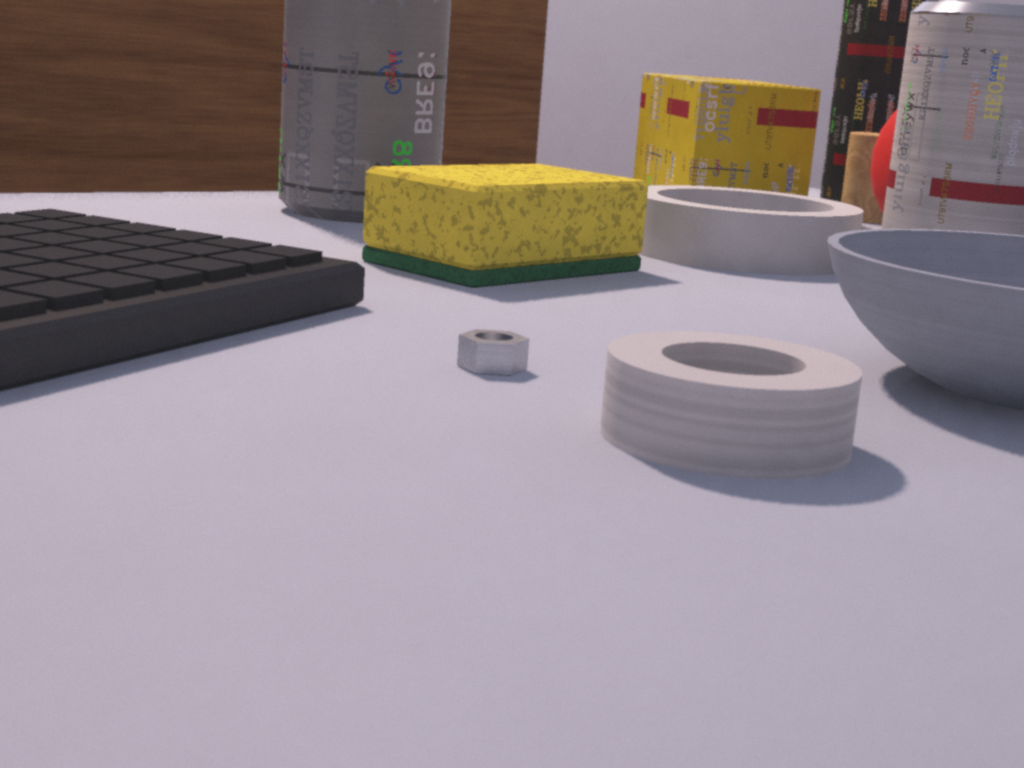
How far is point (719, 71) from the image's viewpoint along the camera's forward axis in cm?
339.0

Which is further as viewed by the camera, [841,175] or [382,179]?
[841,175]

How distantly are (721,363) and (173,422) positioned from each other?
0.411 ft

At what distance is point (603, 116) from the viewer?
3454 mm

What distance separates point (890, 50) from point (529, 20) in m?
0.441

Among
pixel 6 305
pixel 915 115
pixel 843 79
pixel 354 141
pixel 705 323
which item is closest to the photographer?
pixel 6 305

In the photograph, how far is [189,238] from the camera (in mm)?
436

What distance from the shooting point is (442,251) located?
0.490m

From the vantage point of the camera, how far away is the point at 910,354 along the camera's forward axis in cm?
36.8

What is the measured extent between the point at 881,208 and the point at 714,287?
20.3 centimetres

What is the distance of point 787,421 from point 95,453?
138 millimetres

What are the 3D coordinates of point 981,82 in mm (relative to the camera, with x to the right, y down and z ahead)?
(178, -114, 534)

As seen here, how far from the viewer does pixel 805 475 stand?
0.294m

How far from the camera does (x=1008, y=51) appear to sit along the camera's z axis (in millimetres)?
529

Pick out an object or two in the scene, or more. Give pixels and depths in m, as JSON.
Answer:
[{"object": "nut", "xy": [493, 352], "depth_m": 0.361}, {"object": "sponge", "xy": [502, 222], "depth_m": 0.486}]

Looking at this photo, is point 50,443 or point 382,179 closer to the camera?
point 50,443

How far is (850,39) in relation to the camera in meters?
0.810

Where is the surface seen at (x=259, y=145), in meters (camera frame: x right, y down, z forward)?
(-0.188, -0.178, 1.051)
